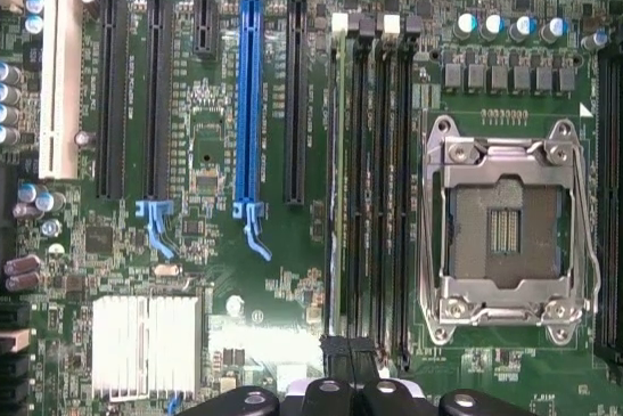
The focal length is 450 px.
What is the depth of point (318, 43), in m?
0.206
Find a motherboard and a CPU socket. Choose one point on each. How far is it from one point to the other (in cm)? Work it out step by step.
Motherboard: at (285, 130), depth ~ 20.4 cm
CPU socket: at (505, 241), depth ~ 20.4 cm
Difference in the image plane ~ 11.2 cm
Depth difference = 20.4 - 20.4 = 0.0 cm
Straight-line distance = sqrt(difference in the image plane**2 + depth difference**2) = sqrt(11.2**2 + 0.0**2) = 11.2 cm
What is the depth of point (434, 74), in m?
0.207
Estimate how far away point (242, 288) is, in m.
0.203
